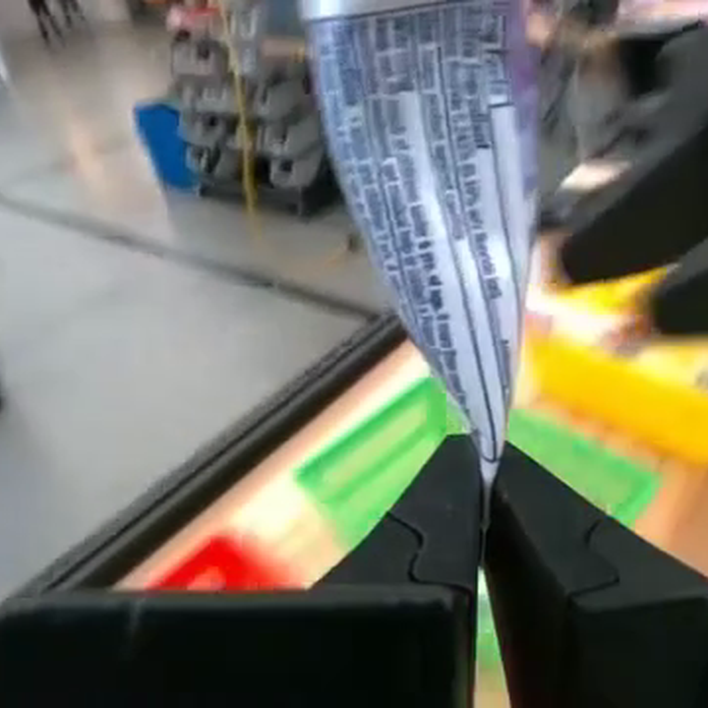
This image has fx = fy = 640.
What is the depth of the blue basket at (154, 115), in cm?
348.4
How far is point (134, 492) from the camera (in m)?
1.69
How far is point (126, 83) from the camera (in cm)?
515.2
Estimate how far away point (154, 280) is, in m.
2.75
